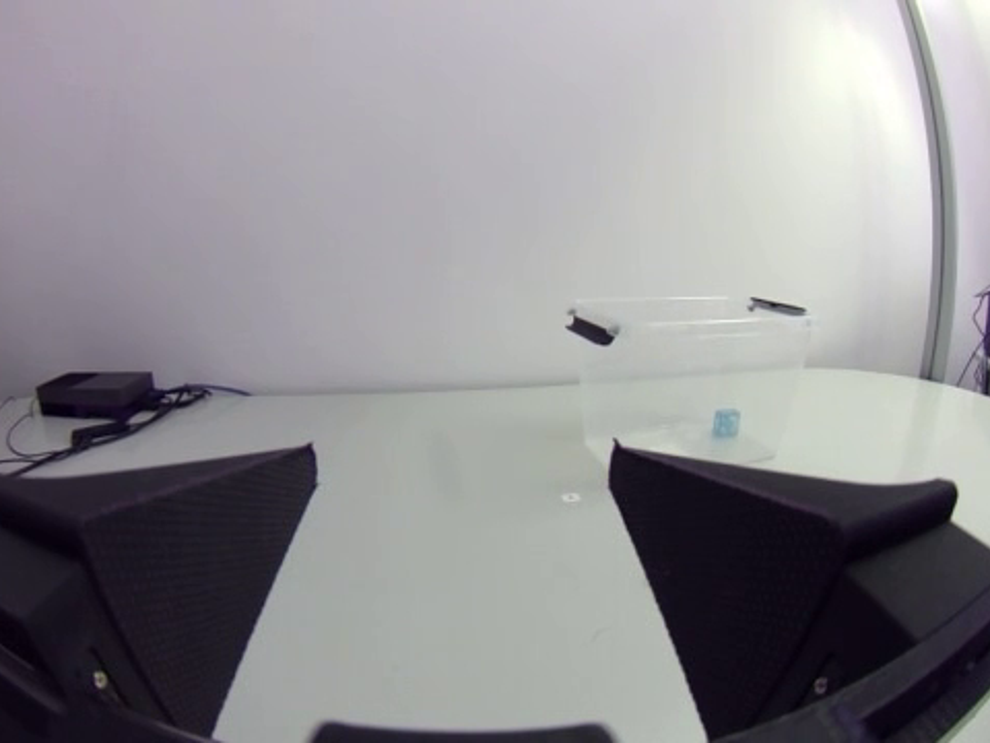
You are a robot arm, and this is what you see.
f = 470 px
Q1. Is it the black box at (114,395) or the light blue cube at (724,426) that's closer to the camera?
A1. the light blue cube

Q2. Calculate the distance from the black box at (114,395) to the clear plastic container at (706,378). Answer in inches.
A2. ~33.6 inches

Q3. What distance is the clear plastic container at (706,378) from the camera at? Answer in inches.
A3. ~17.0 inches

